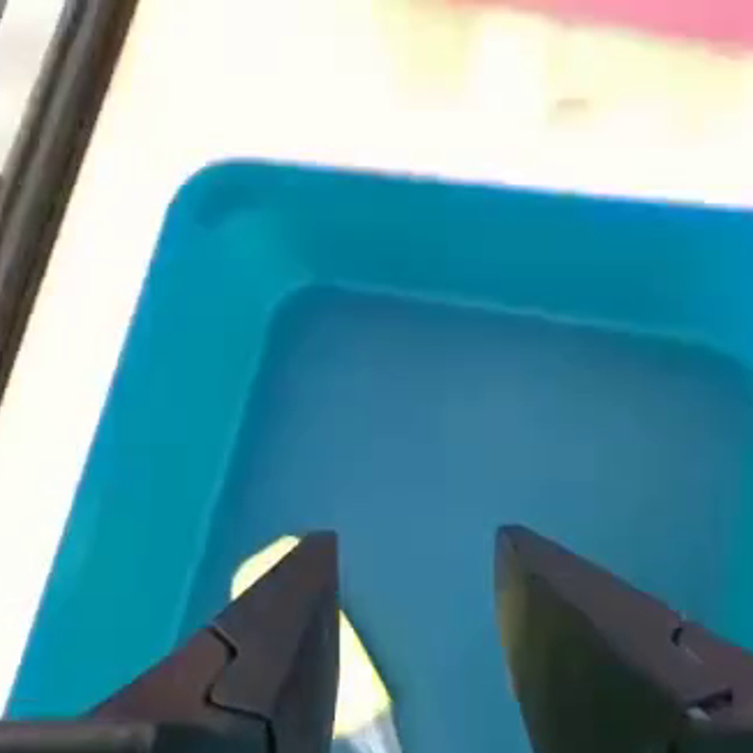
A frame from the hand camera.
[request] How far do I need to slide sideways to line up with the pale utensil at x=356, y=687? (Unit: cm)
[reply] 0.6 centimeters left
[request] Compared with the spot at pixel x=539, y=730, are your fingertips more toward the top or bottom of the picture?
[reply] top
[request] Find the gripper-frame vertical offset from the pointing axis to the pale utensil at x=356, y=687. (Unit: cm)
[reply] 10.1 centimeters down
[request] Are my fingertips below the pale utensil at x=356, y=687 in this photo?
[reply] no
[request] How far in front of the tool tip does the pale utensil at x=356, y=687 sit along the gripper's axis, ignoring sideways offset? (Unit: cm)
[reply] around 9.4 centimeters
